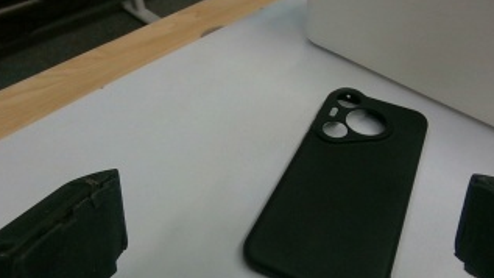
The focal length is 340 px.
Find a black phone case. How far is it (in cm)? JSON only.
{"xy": [321, 241], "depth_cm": 18.5}
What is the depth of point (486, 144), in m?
0.24
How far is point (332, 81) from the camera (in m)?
0.29
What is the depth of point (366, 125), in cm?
24.7
